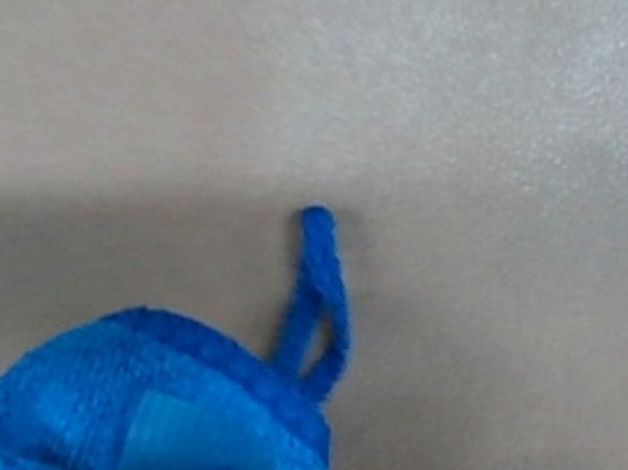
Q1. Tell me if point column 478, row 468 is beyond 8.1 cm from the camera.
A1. yes

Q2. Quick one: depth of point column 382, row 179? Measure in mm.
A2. Point column 382, row 179 is at a depth of 160 mm.

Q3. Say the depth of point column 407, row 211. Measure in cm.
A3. The camera sees point column 407, row 211 at a depth of 16.0 cm.

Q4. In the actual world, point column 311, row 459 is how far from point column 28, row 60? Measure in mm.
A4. A string stretched from point column 311, row 459 to point column 28, row 60 would measure 87 mm.

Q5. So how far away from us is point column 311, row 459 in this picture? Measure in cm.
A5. The range from the camera to point column 311, row 459 is 12.3 cm.

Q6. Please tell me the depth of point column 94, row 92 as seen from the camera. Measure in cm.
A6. The camera is separated from point column 94, row 92 by 15.8 cm.

